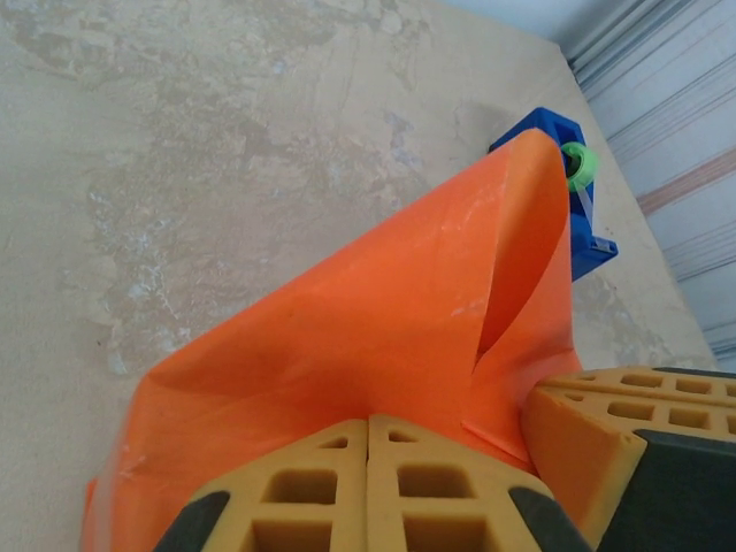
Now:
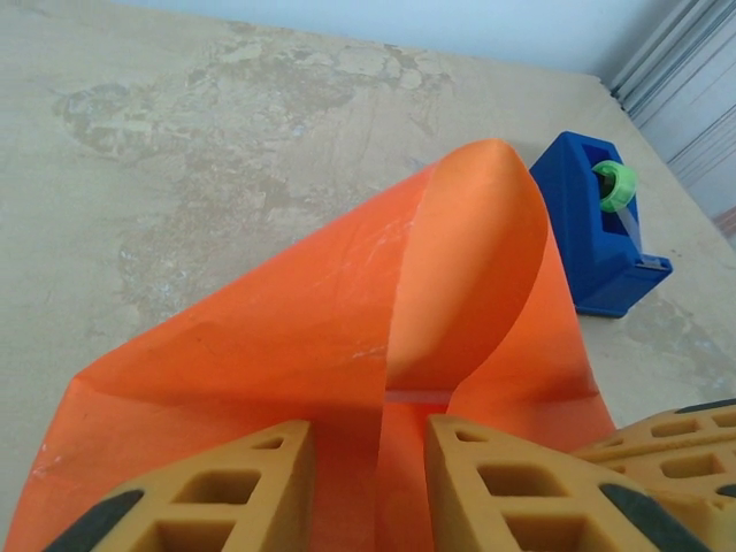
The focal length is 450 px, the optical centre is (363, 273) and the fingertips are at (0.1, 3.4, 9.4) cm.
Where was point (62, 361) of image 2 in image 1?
[32, 317]
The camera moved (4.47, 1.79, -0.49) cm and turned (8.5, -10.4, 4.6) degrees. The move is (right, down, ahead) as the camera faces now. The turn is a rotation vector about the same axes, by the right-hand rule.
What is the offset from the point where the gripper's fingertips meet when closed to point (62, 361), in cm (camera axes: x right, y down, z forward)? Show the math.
Match in image 1: (32, 317)
Lens distortion: small
With the camera's turn undone = (32, 317) rotated by (-8.5, 10.4, -4.6) degrees = (144, 399)
Parallax in x = 144 - 62 = 82 px
Pixels from centre = 144 - 363 = -219 px
Depth = (focal length * move right - pixels from centre * move ahead) / parallax = (450 * 4.47 - (-219) * (-0.49)) / 82 = (2011.5 - 107.31) / 82 = 1904.19 / 82 = 23.2 cm
Right of the camera ≈ -15.7 cm
Down from the camera ≈ 4.6 cm
Offset = (right, down, depth) - fingertips = (-15.7, 4.6, 23.2) - (0.1, 3.4, 9.4) = (-15.8, 1.2, 13.8) cm
If I closed now, would that point be between the fingertips? no
